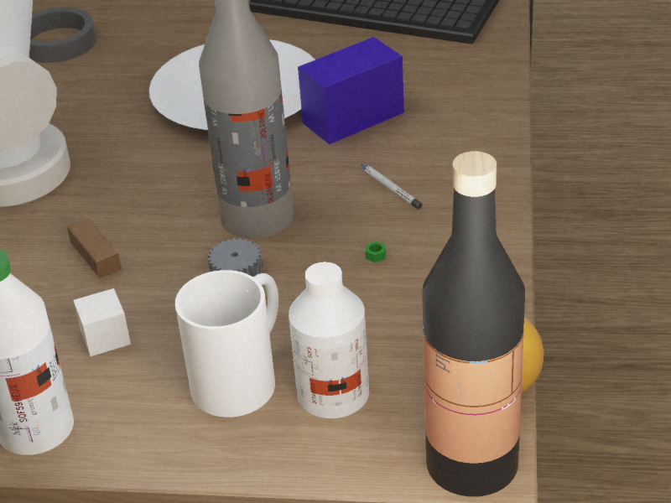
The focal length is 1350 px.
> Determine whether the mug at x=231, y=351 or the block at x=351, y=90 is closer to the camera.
The mug
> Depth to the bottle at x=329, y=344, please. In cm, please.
111 cm
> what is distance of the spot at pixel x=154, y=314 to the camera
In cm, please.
128 cm
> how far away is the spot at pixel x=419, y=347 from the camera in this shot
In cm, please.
123 cm
